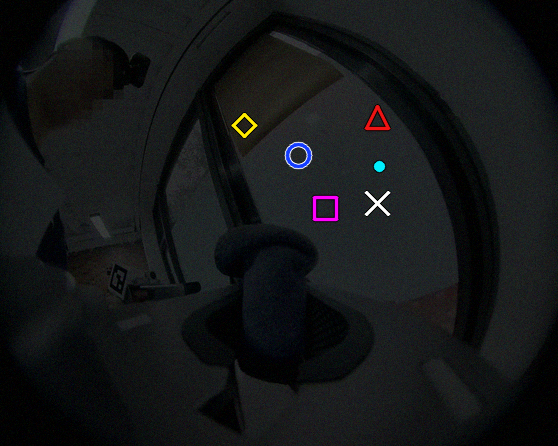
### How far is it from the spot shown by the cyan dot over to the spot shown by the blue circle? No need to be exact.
about 28 centimeters

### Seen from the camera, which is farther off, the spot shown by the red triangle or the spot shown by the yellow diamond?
the spot shown by the yellow diamond

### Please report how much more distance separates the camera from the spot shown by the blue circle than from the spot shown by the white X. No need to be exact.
about 12 centimeters

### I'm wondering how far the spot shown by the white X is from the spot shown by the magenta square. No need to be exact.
about 17 centimeters

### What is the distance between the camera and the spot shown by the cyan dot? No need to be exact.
about 32 centimeters

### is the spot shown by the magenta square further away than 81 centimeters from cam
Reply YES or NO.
NO

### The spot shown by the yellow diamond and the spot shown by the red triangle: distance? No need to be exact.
about 57 centimeters

